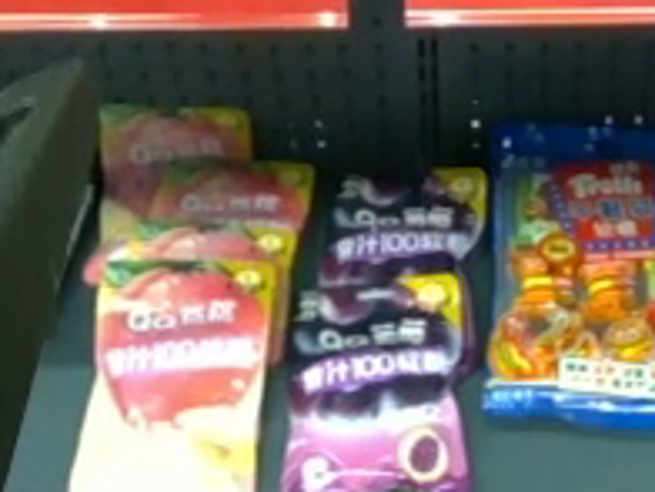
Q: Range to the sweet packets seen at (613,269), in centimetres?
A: about 69.4cm
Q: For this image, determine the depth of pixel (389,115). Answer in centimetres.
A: about 80.3cm
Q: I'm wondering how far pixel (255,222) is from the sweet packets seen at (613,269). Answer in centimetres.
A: about 24.9cm
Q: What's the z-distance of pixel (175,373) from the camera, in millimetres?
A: about 692mm
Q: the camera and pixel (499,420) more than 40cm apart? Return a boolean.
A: true
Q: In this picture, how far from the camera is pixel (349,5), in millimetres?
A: about 350mm
